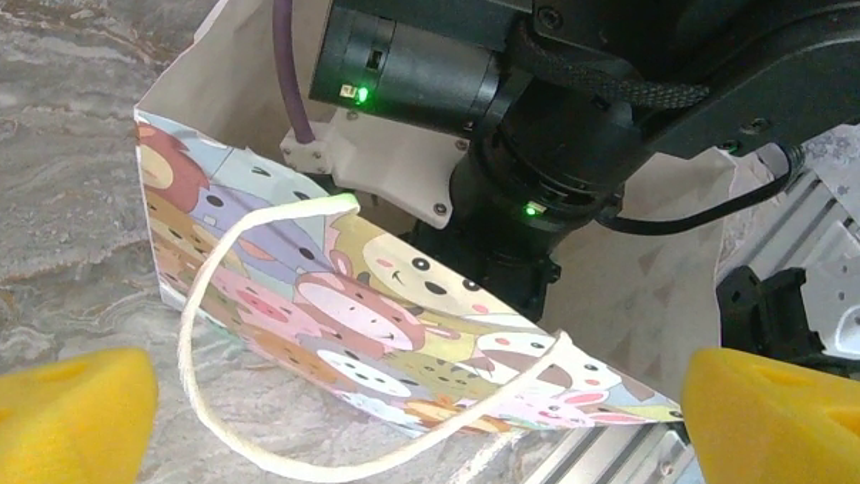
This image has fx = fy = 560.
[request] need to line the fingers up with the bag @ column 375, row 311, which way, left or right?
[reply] From what I can see, left.
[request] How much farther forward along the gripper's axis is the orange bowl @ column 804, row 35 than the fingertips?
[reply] I can't spot any orange bowl.
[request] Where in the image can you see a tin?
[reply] I'd need a view that shows the tin, and this one doesn't.
